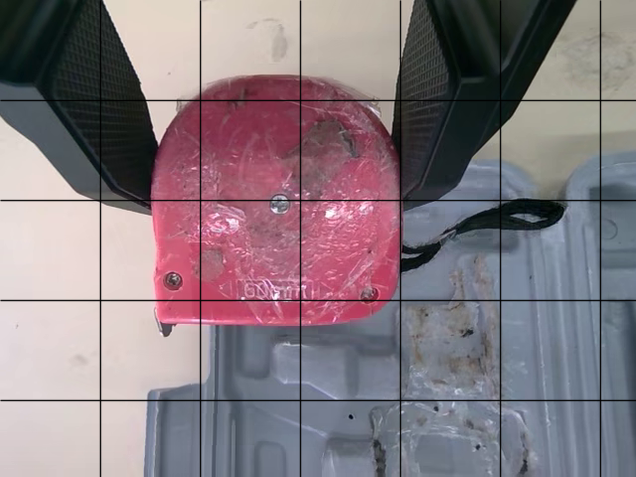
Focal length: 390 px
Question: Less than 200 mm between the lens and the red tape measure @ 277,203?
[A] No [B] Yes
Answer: B

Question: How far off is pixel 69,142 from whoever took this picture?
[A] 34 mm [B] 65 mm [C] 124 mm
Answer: B

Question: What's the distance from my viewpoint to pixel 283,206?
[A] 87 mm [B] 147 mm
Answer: A

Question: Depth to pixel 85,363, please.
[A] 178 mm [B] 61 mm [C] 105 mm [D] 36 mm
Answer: A

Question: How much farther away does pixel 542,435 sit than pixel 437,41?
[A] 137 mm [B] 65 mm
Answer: B

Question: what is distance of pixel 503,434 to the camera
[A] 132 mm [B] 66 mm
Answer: A

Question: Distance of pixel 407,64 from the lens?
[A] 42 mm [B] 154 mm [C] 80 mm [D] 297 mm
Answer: C

